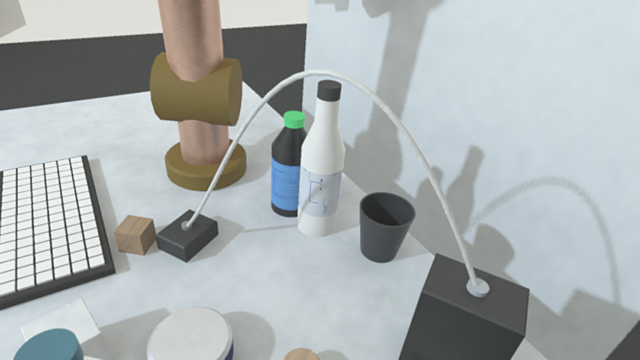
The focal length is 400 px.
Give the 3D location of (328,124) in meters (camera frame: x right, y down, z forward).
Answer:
(0.011, -0.071, 0.509)

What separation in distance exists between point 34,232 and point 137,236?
14.9 cm

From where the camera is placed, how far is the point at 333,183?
550 millimetres

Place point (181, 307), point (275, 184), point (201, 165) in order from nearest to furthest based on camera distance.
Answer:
point (181, 307) < point (275, 184) < point (201, 165)

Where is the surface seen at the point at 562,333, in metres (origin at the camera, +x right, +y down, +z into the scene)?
(0.410, 0.260, 0.672)

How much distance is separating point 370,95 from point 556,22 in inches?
15.91

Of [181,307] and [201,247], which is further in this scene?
[201,247]

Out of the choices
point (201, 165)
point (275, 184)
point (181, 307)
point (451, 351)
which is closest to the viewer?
point (451, 351)

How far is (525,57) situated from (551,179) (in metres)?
0.194

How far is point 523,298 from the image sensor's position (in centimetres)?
36.9

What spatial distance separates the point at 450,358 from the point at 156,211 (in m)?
0.466

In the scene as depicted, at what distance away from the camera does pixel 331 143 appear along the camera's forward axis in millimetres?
519

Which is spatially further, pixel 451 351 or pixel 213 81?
pixel 213 81

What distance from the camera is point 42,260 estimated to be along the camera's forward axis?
503mm

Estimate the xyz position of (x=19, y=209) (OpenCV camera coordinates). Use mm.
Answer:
(-435, 43, 576)

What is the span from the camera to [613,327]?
23.49 inches

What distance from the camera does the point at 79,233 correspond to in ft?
1.790

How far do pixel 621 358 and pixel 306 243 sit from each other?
1.598m

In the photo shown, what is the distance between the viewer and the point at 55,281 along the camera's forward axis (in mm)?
482

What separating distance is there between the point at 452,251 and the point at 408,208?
0.349m

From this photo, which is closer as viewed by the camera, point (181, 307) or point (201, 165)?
point (181, 307)

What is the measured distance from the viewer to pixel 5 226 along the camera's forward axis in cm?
54.6

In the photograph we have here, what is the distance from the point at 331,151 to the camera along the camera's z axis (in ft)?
1.712
